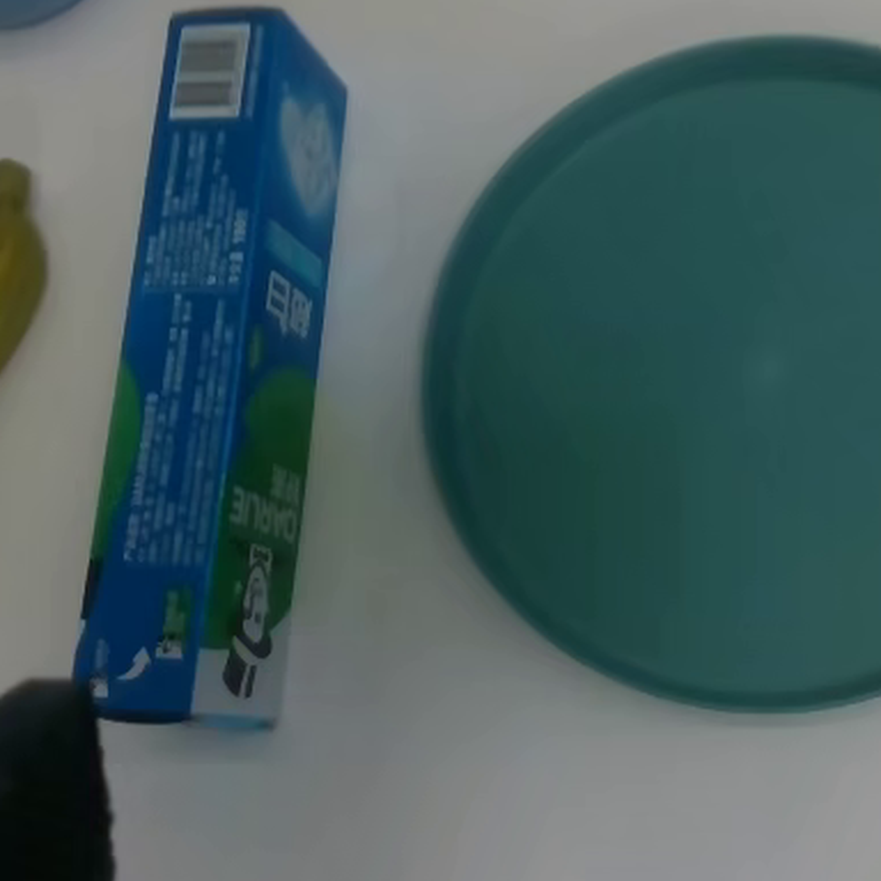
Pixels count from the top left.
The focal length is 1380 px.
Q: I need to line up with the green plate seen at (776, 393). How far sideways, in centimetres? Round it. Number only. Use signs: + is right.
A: 6
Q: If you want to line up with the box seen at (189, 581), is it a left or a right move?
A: left
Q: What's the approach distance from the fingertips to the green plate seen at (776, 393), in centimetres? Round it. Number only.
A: 33
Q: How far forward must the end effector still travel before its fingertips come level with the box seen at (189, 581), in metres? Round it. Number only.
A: 0.28
